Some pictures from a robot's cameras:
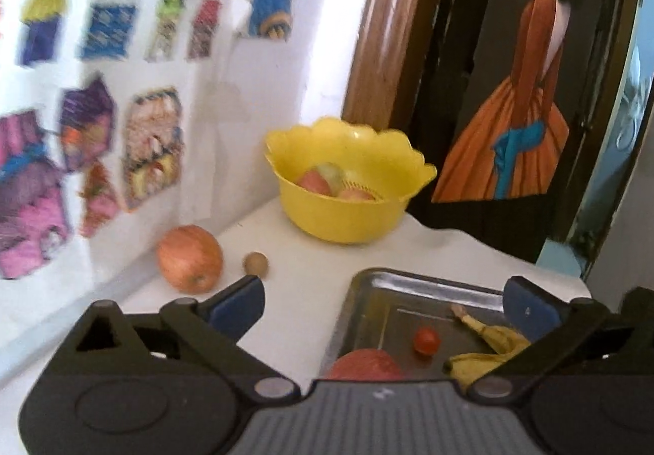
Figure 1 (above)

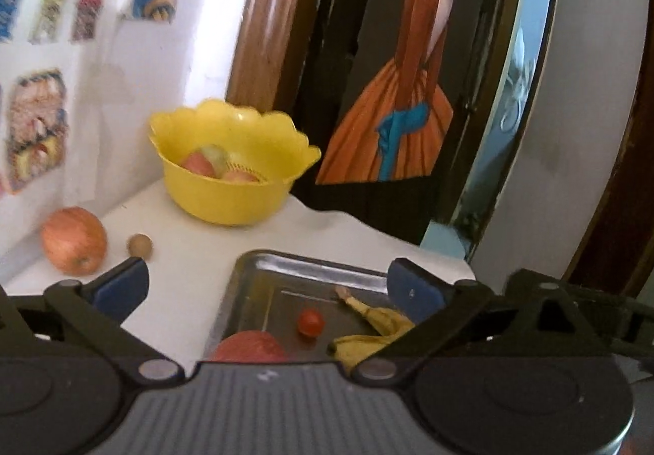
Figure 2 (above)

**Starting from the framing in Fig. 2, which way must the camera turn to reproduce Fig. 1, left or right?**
Left.

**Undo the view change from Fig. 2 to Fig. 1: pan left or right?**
Right.

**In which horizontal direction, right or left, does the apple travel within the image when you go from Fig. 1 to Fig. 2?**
Left.

